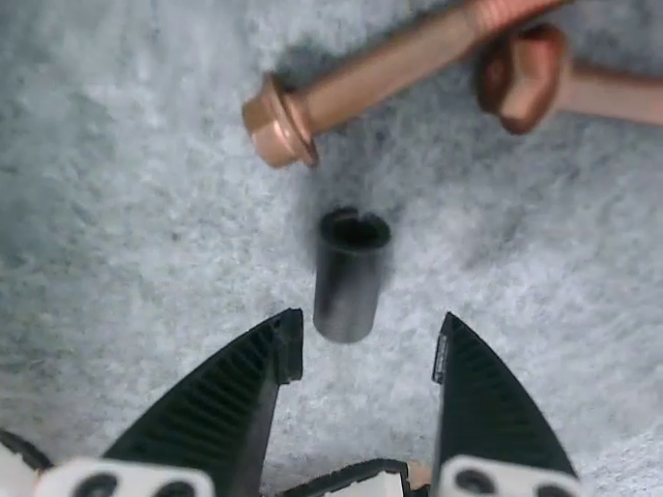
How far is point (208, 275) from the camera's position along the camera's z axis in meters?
0.135

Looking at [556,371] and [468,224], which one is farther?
[556,371]

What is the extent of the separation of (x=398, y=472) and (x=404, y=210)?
144mm

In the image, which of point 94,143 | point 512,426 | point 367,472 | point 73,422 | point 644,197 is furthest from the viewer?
point 367,472

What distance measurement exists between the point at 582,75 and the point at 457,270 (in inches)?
2.44

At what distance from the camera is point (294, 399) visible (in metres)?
0.178

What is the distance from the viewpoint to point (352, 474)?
0.700 feet

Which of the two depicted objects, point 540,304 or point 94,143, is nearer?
point 94,143

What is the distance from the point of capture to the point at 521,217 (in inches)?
5.08

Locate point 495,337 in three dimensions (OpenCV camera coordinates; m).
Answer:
(0.058, 0.032, 0.162)

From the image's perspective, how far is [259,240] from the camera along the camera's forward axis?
128 millimetres

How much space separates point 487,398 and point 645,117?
7.1cm

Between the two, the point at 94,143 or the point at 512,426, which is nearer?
the point at 512,426

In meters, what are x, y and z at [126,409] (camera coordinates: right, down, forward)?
(-0.073, 0.061, 0.172)

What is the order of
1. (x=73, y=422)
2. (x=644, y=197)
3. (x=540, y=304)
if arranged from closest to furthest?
1. (x=644, y=197)
2. (x=540, y=304)
3. (x=73, y=422)

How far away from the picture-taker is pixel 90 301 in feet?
0.450

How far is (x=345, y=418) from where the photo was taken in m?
0.191

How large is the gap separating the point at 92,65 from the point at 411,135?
70mm

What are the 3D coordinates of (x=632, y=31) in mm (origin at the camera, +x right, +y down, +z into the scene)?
(64, -44, 98)

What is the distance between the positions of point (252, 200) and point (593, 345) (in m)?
0.132

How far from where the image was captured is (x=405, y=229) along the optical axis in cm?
12.9

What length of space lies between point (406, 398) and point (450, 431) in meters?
0.100

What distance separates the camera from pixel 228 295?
141 millimetres
